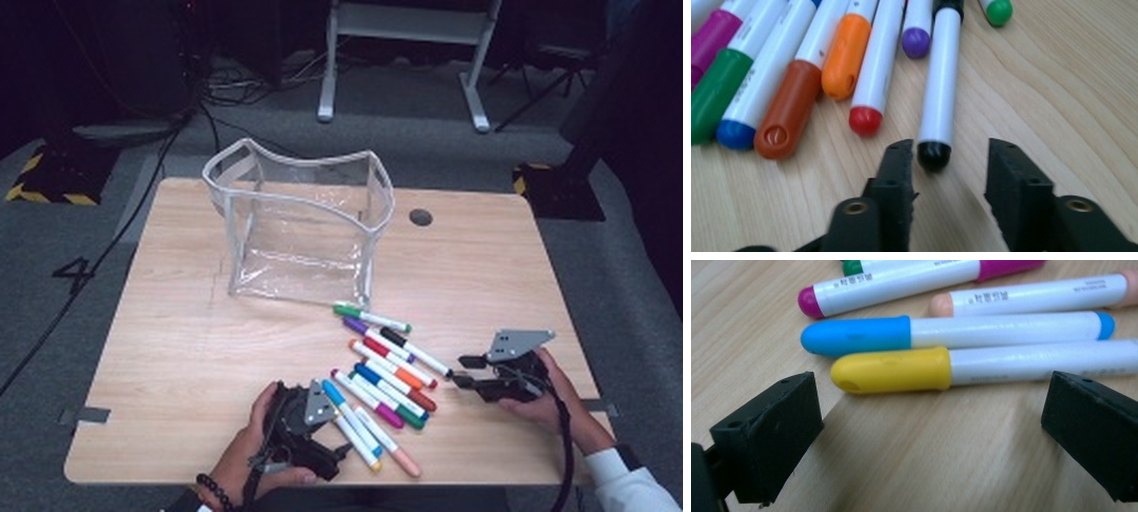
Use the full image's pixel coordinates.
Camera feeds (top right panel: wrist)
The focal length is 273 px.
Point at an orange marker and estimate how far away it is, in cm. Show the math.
Position in the image: (845, 58)
Edges: (834, 38), (865, 48)
Apparent span = sqrt((865 - 834)**2 + (48 - 38)**2) = 33 px
True span ~ 1.6 cm
Depth = focal length * true span / apparent span = 273 * 1.6 / 33 = 13.2 cm
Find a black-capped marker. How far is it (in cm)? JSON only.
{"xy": [938, 109], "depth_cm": 12.0}
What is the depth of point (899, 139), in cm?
12.9
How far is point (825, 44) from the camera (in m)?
0.137
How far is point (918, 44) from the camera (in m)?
0.142
